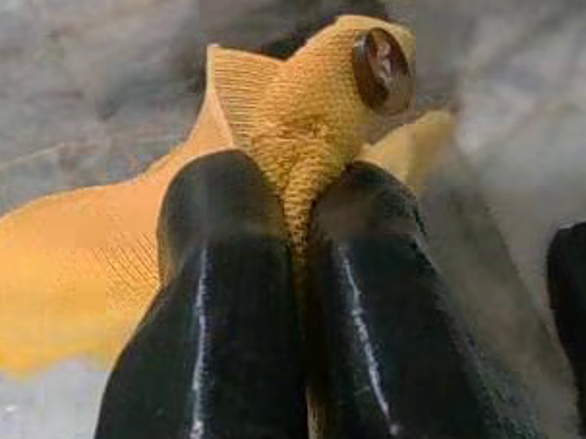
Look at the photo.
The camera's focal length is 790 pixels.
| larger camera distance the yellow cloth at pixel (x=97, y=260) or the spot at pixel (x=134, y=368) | the yellow cloth at pixel (x=97, y=260) |
